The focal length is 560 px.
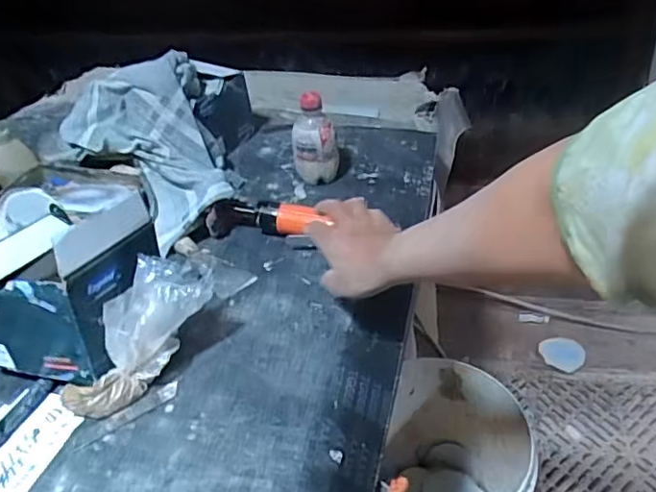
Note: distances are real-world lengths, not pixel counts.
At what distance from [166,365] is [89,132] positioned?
0.477 metres

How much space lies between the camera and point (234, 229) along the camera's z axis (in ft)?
2.579

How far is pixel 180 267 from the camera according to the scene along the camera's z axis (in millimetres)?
565

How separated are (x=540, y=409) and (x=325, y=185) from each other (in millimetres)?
820

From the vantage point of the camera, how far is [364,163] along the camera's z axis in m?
0.908

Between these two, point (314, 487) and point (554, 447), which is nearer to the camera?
point (314, 487)

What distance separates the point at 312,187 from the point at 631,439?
3.077 ft

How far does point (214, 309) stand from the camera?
0.659 metres

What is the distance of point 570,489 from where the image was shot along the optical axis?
1.124 metres

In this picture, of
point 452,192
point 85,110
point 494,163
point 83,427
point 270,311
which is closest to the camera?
point 83,427

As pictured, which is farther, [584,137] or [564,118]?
[564,118]

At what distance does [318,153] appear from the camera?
2.703 ft

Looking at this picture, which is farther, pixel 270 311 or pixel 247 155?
pixel 247 155

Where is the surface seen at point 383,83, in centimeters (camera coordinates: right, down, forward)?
(12.3, -35.8, 121.6)

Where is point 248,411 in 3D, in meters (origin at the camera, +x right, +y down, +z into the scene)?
(-0.074, 0.156, 0.529)

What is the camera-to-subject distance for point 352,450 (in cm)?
51.3

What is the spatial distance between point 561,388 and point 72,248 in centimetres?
118.8

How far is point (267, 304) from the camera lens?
2.148ft

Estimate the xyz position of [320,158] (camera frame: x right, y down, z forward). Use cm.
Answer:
(-1.1, -13.1, 82.8)

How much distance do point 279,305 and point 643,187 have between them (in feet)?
1.546

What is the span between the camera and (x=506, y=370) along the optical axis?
1.389 metres

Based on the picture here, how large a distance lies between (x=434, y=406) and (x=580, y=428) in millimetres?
450

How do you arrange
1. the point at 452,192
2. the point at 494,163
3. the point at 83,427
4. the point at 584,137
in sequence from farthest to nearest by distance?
the point at 494,163 > the point at 452,192 > the point at 83,427 > the point at 584,137
